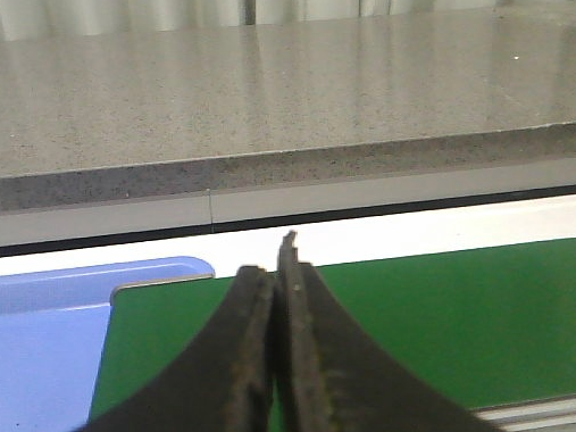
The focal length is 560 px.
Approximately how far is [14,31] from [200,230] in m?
0.730

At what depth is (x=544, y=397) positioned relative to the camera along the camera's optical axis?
0.340 metres

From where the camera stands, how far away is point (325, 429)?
0.068 metres

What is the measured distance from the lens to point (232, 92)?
0.767 meters

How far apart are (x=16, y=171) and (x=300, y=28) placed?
2.286 ft

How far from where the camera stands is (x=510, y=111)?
0.645 meters

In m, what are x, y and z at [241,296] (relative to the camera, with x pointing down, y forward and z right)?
(0.015, 0.103, -0.009)

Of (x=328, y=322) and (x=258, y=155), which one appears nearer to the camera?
(x=328, y=322)

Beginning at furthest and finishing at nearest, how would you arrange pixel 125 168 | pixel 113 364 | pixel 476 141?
pixel 476 141 → pixel 125 168 → pixel 113 364

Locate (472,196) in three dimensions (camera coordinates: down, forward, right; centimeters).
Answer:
(-2.4, 65.8, 21.5)

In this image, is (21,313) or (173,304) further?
(21,313)

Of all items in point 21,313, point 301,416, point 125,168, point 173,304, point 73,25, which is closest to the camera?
point 301,416

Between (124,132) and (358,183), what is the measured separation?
11.05 inches

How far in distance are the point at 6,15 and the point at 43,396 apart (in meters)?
0.881

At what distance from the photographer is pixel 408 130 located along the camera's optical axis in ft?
2.021

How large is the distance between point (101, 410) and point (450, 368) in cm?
21.4

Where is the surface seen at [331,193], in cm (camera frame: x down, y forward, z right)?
(-2.5, 62.6, 4.8)

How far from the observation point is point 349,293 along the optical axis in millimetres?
425

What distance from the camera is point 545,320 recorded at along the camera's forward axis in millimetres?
391

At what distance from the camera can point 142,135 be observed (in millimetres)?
638

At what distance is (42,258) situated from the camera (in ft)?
1.944

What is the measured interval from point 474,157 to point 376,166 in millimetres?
110

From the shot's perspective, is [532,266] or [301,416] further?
[532,266]
